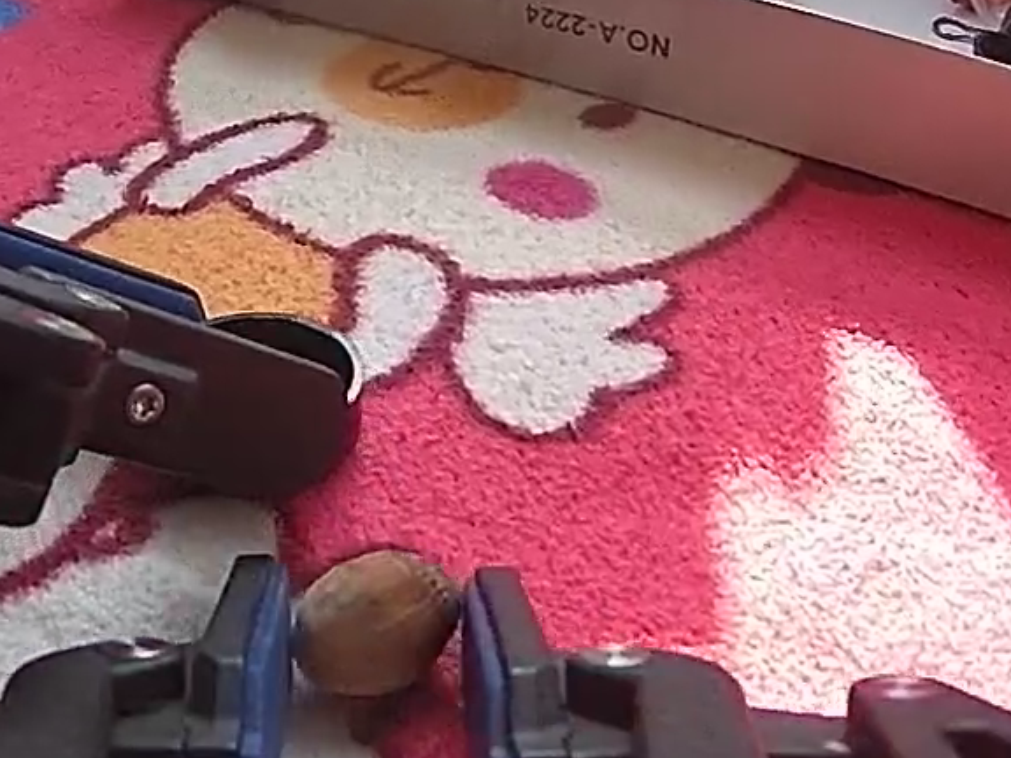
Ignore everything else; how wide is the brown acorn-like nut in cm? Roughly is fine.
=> 2
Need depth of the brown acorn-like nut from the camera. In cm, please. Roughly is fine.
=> 15
